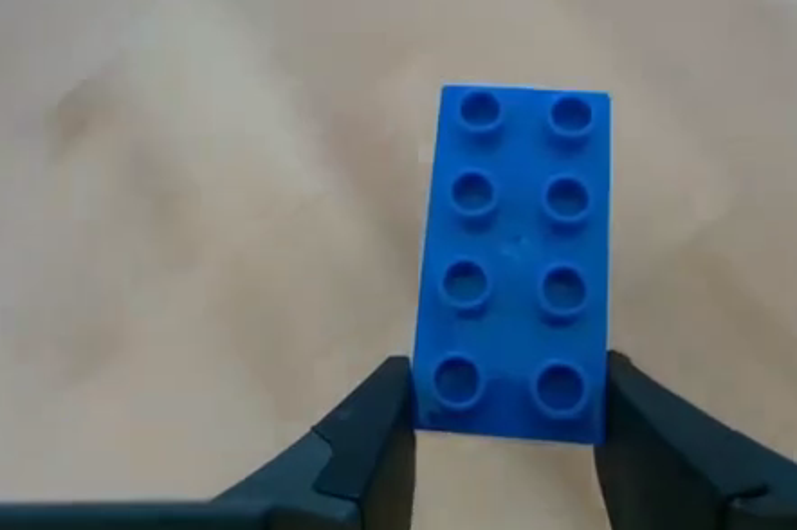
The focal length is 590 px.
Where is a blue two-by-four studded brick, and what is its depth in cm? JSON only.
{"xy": [509, 365], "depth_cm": 9.4}
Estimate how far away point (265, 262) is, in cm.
17.7
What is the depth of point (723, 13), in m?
0.17
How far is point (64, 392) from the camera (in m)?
0.18
